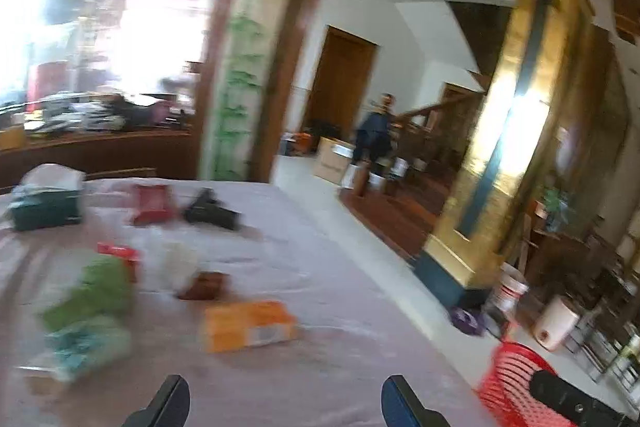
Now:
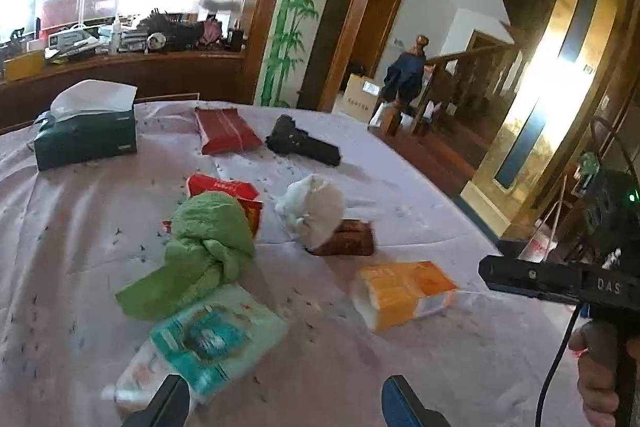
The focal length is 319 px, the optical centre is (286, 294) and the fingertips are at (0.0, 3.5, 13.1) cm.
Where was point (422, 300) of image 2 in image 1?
[253, 330]
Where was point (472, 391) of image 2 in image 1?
[294, 406]
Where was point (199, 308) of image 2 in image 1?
[81, 327]
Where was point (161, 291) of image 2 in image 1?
[63, 316]
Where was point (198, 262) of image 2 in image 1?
[85, 298]
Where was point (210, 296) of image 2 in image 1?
[89, 321]
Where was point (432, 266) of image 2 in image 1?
[278, 305]
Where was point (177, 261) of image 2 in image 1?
[75, 297]
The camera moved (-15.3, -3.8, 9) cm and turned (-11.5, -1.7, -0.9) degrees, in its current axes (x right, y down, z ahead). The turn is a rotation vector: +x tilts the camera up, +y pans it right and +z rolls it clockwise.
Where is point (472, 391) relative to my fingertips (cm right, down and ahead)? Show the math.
Same point in image 1: (294, 406)
Lens distortion: too large to triangulate
Estimated depth ≈ 24.7 cm
Right of the camera ≈ 17.1 cm
Down from the camera ≈ 8.9 cm
Offset = (right, down, depth) - fingertips = (17.1, 8.9, 24.7) - (0.0, 3.5, 13.1) = (17.1, 5.4, 11.6) cm
Would closing now pinch that exact spot? no
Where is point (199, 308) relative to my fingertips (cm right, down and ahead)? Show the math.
Same point in image 1: (81, 327)
Lens distortion: too large to triangulate
Estimated depth ≈ 20.5 cm
Right of the camera = (x - centre x) × depth / focal length = (199 - 286) × 20.5 / 319 = -5.6 cm
Down from the camera = (y - centre y) × depth / focal length = (308 - 294) × 20.5 / 319 = 0.9 cm
Offset = (right, down, depth) - fingertips = (-5.6, 0.9, 20.5) - (0.0, 3.5, 13.1) = (-5.6, -2.6, 7.4) cm
Would closing now pinch that exact spot? no
